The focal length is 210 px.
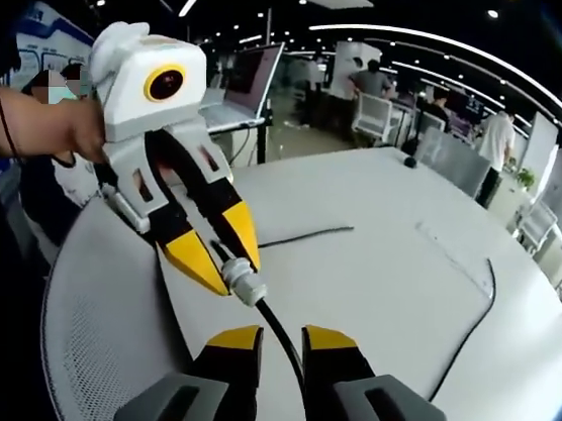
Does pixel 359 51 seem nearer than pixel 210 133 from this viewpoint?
No

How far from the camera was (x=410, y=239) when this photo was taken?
0.452m

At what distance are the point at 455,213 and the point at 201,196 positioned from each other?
82.2 cm

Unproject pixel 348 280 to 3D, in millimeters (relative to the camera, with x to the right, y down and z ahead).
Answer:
(119, 121, 350)

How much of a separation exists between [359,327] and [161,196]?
314mm

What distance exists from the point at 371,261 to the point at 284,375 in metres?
0.268

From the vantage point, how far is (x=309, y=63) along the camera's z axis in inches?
150.43

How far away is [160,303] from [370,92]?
320.2 centimetres

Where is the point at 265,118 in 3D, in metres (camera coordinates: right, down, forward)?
(-0.049, -0.301, 0.653)

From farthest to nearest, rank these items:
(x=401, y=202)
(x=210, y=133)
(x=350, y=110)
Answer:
1. (x=350, y=110)
2. (x=401, y=202)
3. (x=210, y=133)

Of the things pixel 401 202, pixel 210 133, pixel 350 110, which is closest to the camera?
pixel 210 133

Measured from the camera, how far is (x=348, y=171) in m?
0.703

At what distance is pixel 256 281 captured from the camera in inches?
4.86

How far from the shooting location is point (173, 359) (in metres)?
0.213

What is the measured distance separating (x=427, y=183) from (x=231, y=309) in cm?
87.0

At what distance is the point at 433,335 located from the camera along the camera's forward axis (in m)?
0.255

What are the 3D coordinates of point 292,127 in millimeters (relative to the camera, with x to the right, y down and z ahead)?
(210, -1461, 3579)

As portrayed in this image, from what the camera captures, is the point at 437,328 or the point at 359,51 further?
the point at 359,51

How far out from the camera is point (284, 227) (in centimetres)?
44.3

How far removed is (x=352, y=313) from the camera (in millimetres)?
298

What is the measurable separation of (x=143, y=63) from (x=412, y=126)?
2.887 m

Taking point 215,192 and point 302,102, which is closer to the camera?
point 215,192

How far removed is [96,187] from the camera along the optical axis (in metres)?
0.520
